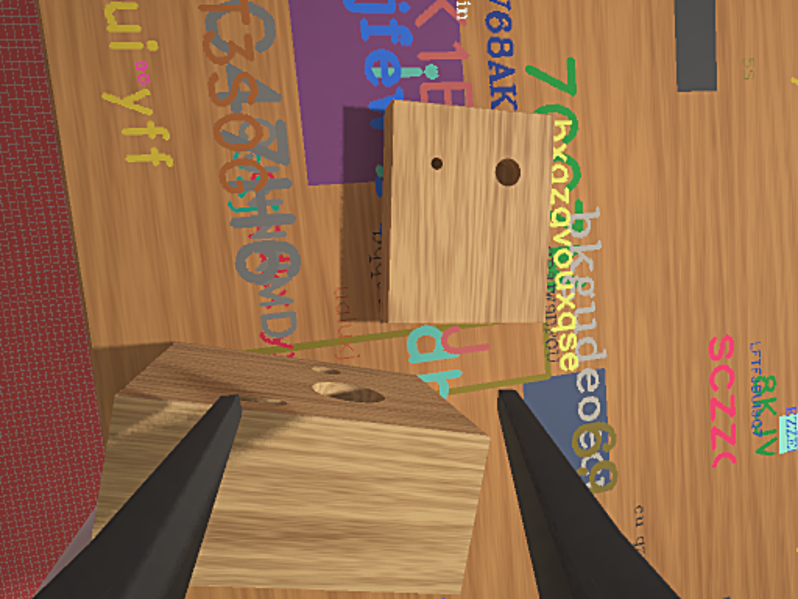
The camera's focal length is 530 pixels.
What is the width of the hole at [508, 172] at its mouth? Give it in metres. 0.013 m.
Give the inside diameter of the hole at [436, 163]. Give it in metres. 0.006 m.
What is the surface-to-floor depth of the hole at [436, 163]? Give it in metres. 0.008 m.
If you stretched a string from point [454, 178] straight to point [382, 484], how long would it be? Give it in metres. 0.139 m.
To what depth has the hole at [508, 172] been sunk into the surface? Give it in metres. 0.011 m.
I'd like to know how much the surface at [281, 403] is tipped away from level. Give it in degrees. 90°.
